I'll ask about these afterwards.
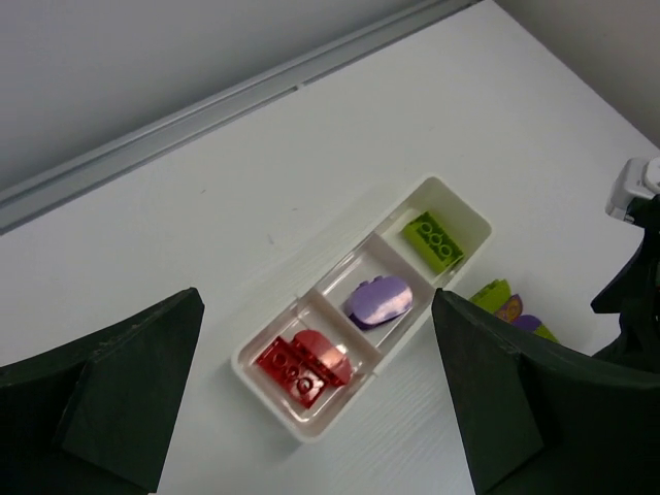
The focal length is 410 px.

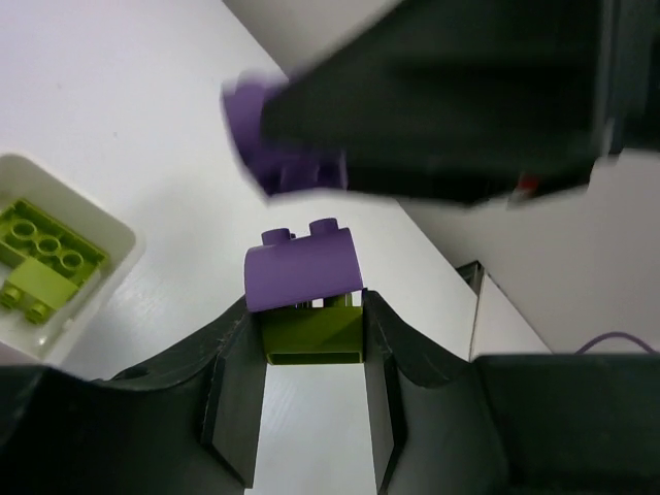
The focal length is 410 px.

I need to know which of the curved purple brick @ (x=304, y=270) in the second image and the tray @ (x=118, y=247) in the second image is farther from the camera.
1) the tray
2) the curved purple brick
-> 1)
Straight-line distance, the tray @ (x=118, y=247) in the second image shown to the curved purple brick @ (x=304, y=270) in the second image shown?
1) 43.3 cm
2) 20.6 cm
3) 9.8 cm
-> 2)
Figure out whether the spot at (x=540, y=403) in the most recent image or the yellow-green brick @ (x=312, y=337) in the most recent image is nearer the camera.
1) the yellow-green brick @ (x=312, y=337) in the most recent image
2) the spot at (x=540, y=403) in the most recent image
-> 2)
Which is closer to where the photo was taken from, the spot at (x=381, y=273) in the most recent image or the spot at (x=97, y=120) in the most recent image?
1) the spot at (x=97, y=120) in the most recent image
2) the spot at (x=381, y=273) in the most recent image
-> 1)
